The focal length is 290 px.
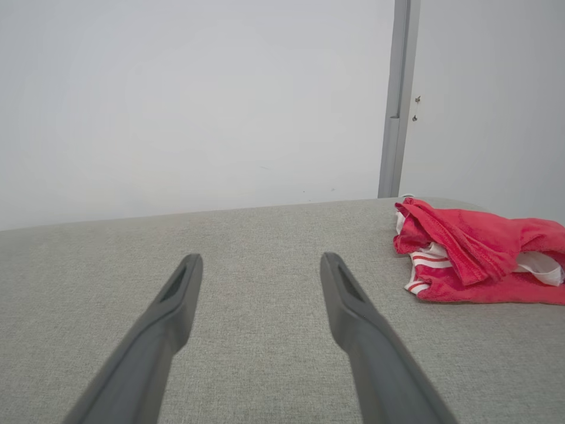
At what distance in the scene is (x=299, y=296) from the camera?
29.9 centimetres

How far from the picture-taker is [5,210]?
0.66 meters

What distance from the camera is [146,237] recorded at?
420 mm

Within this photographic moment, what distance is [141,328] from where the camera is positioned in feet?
0.23

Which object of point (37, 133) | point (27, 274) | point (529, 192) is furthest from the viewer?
point (529, 192)

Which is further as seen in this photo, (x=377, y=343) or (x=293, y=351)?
(x=293, y=351)

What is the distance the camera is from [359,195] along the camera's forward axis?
0.69 metres

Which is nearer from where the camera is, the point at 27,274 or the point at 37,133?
the point at 27,274

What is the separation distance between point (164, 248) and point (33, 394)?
0.668ft

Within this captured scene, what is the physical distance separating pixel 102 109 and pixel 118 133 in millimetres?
56

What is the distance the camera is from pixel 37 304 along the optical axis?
1.010ft

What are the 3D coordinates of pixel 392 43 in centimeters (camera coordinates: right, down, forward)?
(21.0, -32.3, 57.1)

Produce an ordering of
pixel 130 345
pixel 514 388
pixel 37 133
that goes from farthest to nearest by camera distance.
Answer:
pixel 37 133 > pixel 514 388 > pixel 130 345

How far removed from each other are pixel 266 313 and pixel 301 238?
5.30 inches

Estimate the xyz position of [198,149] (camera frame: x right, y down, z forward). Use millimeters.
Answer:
(-185, -137, 623)

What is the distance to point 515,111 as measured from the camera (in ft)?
2.29

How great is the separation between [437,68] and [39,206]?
38.55 inches

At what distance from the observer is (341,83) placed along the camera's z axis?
0.58m

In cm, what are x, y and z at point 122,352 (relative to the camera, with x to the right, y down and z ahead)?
(-3.7, 3.3, 6.4)

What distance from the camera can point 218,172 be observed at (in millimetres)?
649

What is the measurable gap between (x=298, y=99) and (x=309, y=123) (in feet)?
0.17

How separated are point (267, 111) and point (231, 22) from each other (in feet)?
0.56

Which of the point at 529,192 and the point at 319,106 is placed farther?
the point at 529,192
